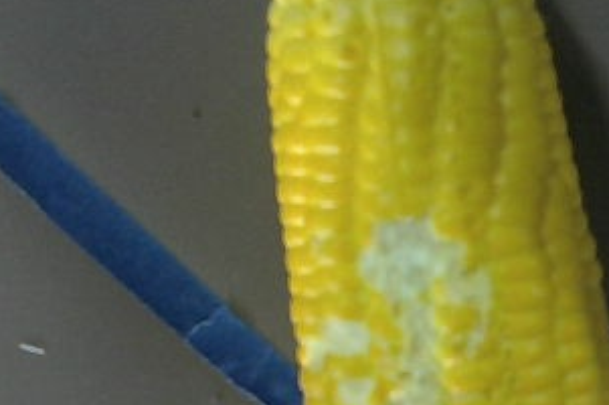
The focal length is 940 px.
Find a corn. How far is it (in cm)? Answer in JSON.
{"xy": [436, 369], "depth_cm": 13.1}
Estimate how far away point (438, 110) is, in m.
0.127
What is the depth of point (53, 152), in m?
0.159
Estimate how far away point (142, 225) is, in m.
0.163
